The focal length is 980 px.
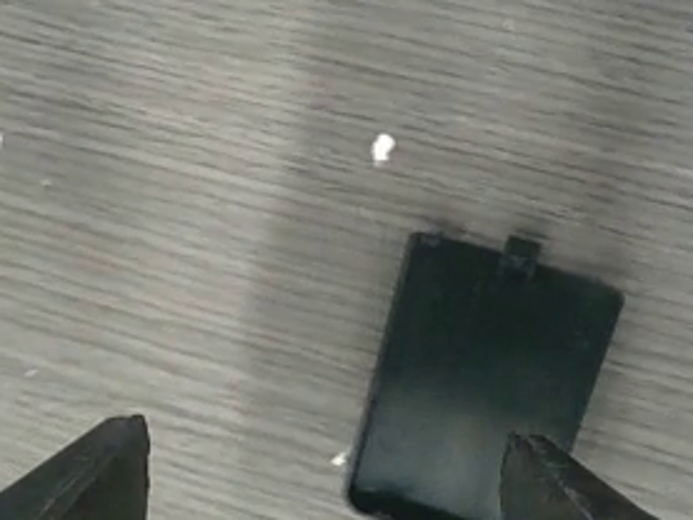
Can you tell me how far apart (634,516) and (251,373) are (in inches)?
3.99

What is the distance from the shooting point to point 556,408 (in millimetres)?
176

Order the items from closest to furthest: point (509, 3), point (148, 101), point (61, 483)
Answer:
point (61, 483)
point (509, 3)
point (148, 101)

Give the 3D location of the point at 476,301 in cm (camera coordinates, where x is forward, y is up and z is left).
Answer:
(17.6, -0.8, -2.3)

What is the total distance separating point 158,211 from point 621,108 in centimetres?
8.8

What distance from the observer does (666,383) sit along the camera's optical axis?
172mm

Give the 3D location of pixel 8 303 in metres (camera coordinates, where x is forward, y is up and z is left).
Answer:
(0.206, -0.009, 0.071)

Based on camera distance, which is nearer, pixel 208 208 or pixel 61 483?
pixel 61 483

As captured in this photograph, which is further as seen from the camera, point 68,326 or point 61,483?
point 68,326

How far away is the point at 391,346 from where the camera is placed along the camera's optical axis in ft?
0.60

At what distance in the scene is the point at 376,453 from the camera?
18.7cm

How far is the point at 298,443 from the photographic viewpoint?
0.638ft

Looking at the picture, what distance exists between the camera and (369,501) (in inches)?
7.43

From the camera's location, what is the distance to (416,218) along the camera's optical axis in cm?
17.9

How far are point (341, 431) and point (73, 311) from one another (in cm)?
6.1

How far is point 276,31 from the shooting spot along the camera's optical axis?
7.03 inches

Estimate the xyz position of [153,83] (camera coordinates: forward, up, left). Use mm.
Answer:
(187, 33, 36)

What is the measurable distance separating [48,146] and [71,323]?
3.7cm

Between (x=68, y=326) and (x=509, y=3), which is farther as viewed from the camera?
(x=68, y=326)

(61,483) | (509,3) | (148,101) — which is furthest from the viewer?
(148,101)

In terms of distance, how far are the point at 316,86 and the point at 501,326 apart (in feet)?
0.18

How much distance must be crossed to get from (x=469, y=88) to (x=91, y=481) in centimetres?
9.4

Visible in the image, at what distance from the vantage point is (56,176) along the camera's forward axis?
0.20 m
